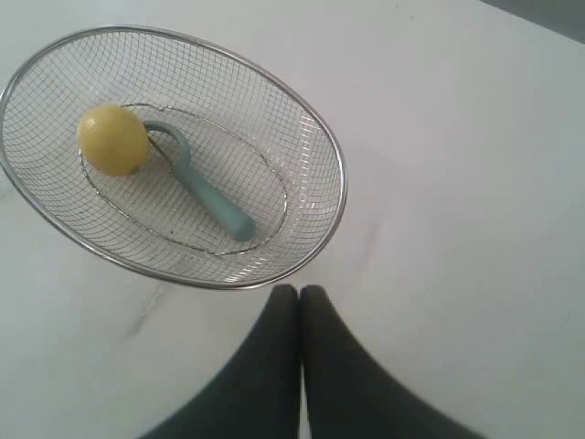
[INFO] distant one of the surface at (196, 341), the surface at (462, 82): The surface at (462, 82).
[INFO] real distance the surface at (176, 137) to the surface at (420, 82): 0.28 meters.
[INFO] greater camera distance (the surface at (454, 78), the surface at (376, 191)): The surface at (454, 78).
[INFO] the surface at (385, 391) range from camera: 0.07 meters.
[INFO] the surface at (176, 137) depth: 0.45 meters.
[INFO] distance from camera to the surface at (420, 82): 0.52 meters.
